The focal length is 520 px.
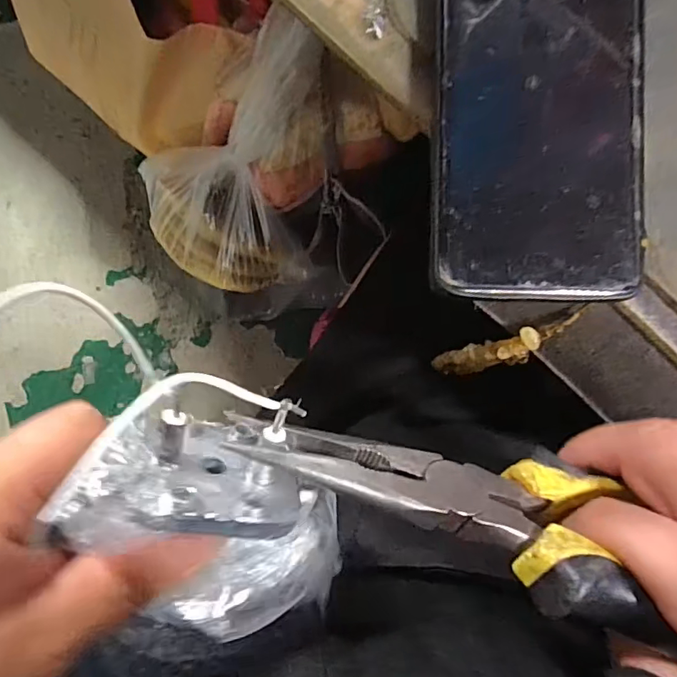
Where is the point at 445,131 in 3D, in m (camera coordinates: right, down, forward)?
(0.038, -0.075, 0.208)

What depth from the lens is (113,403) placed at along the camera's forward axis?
92.3cm

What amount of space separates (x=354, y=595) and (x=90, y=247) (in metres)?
0.949

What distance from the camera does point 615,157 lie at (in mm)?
210

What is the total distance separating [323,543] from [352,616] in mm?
66

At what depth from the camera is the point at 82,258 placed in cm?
97.5

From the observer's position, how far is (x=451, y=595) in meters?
0.221

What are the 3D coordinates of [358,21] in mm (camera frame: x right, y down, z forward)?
(6, -125, 223)

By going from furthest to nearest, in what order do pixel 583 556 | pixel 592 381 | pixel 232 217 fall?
pixel 232 217 > pixel 592 381 > pixel 583 556

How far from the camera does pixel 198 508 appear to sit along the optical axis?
0.450 feet

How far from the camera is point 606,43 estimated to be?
8.48 inches

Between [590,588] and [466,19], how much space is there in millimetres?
200

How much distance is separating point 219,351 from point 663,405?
2.749 feet

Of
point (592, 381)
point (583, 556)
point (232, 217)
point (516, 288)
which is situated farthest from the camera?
point (232, 217)

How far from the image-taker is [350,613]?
0.703ft

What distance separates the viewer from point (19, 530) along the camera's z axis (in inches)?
5.02

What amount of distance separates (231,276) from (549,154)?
36.9 cm

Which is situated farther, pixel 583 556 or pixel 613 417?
pixel 613 417

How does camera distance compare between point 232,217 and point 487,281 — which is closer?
point 487,281

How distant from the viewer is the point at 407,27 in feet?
0.728

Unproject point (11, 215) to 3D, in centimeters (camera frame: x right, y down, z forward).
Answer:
(-63.4, -23.2, 96.8)

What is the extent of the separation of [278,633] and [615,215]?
0.197 metres
